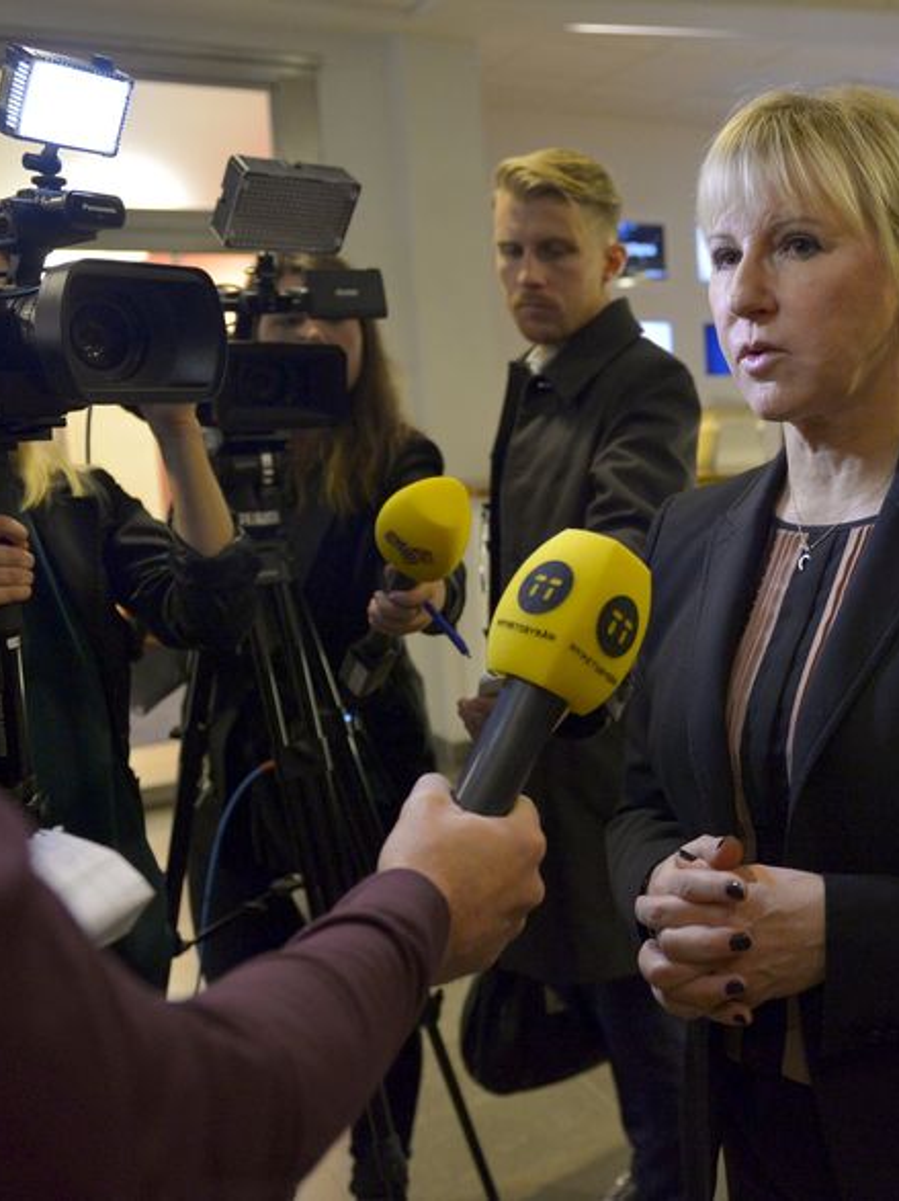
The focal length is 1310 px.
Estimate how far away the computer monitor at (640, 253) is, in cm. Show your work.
Edge pixels: (643, 221), (643, 278)
Real span ~ 31.8 cm
Span in pixels = 278 - 221 = 57 px
Distance = focal length * real span / span in pixels = 1310 * 31.8 / 57 = 730.8 cm
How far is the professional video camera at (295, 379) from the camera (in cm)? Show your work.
Edge pixels: (291, 162), (279, 440)
Real span ~ 35.2 cm
Span in pixels = sqrt((291 - 279)**2 + (440 - 162)**2) = 278 px
Distance = focal length * real span / span in pixels = 1310 * 35.2 / 278 = 165.9 cm
